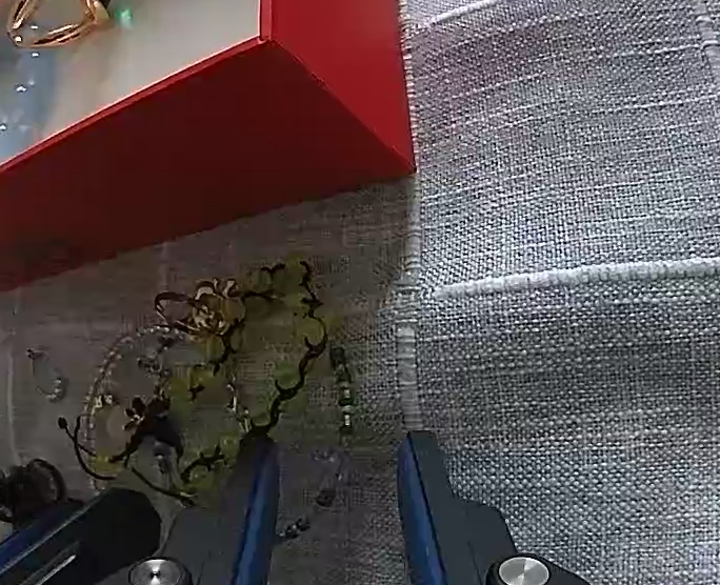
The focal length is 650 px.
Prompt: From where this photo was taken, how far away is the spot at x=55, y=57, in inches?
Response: approx. 6.0 inches

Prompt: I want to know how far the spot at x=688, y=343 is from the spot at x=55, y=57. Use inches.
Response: approx. 6.6 inches

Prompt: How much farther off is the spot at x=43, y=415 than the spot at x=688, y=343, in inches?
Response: approx. 2.9 inches

